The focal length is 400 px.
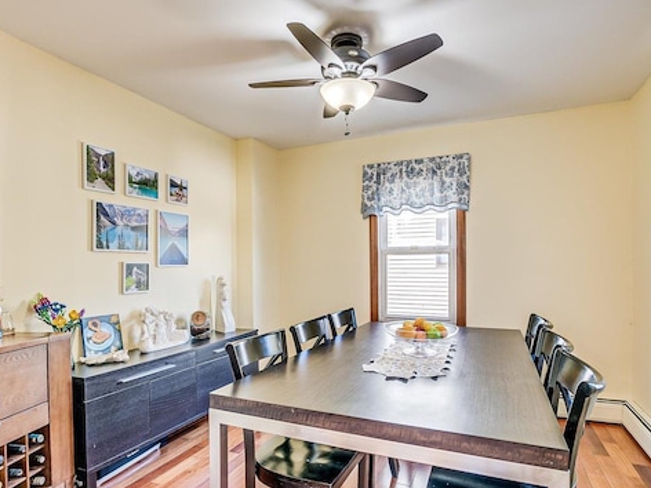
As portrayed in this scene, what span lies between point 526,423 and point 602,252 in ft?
8.52

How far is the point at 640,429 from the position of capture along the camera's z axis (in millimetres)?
2688

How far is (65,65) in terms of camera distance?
8.36 feet

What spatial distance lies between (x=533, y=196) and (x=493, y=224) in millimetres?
384

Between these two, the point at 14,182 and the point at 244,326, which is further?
the point at 244,326

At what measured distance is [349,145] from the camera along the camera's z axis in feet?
13.5

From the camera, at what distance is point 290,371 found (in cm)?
180

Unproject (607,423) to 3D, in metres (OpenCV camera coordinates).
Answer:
(2.23, 1.42, 3.07)

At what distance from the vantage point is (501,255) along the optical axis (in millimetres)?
3455

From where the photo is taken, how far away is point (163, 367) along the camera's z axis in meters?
2.57

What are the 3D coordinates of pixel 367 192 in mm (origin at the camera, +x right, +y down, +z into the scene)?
(411, -493, 3923)

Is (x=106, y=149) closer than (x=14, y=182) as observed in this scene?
No

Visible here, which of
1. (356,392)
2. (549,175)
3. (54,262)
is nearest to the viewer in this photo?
(356,392)

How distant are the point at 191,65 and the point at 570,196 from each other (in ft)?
9.86

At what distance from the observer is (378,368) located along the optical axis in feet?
5.94

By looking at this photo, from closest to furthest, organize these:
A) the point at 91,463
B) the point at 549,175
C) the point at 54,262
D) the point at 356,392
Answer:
the point at 356,392, the point at 91,463, the point at 54,262, the point at 549,175

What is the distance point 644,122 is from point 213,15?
2.94 metres

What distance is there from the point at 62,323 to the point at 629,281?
3.91 metres

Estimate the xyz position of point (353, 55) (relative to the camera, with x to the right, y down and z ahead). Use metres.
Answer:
(0.15, -0.97, 2.13)

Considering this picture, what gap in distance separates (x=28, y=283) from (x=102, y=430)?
93cm

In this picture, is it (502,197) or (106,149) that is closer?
(106,149)

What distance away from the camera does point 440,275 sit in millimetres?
3702

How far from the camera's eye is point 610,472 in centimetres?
235
